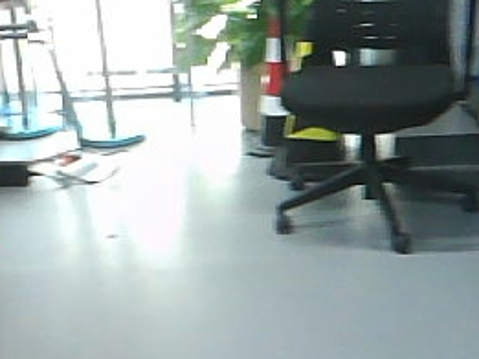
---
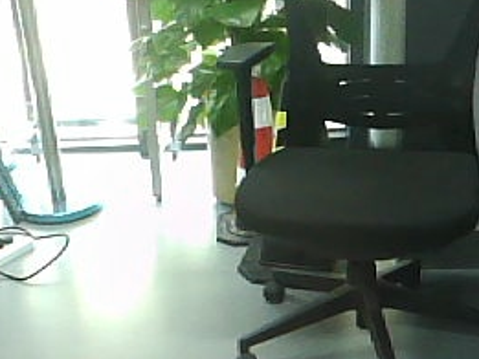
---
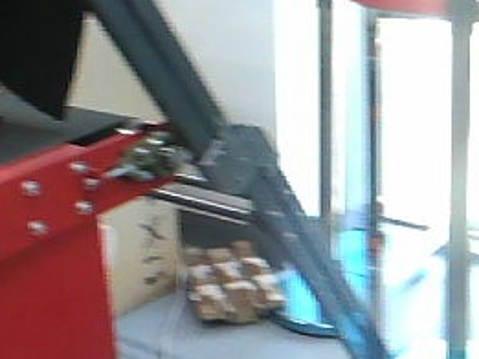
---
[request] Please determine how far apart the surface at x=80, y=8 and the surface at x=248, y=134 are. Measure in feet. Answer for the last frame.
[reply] My estimate is 1.1 feet.
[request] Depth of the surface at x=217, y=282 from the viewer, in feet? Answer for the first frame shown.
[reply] The camera is 8.1 feet from the surface at x=217, y=282.
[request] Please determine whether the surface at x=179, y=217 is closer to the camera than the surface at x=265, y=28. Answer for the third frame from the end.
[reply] Yes
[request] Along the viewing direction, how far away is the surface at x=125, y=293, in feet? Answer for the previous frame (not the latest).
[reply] 8.0 feet, roughly.
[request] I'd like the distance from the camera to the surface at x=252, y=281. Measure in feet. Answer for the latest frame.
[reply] About 7.4 feet from the camera.
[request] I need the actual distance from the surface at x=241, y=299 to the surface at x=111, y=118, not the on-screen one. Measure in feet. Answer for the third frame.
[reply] About 3.4 feet.
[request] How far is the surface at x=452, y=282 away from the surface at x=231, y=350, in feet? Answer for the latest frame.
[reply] Close to 1.8 feet.
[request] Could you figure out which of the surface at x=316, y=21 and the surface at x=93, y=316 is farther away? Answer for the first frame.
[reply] It's the surface at x=316, y=21.
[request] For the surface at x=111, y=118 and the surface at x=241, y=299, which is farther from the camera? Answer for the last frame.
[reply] The surface at x=241, y=299, it's more distant.
